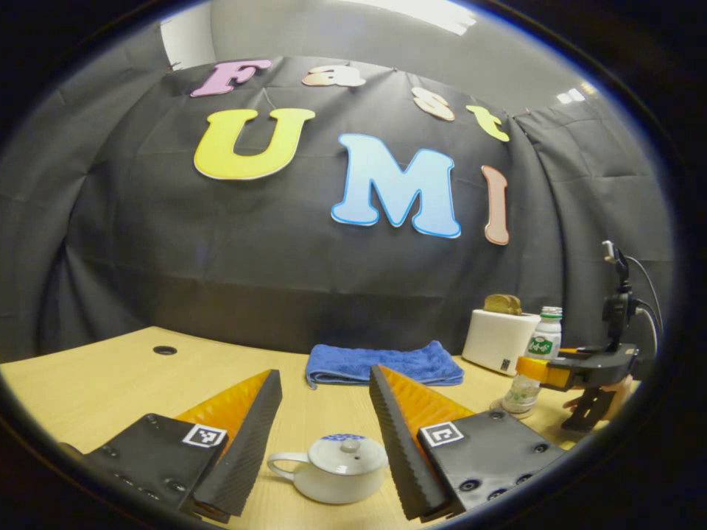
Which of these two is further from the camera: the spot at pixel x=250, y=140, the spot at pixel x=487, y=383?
spot at pixel x=250, y=140
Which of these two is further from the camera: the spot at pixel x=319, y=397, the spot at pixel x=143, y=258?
spot at pixel x=143, y=258
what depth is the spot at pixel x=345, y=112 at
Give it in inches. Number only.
25.1
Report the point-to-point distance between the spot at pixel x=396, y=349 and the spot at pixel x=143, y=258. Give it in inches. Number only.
29.7
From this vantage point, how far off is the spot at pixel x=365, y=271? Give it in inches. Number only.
22.9
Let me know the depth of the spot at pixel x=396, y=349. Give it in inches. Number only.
23.4
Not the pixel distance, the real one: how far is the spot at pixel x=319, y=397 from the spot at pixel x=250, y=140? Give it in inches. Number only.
29.5
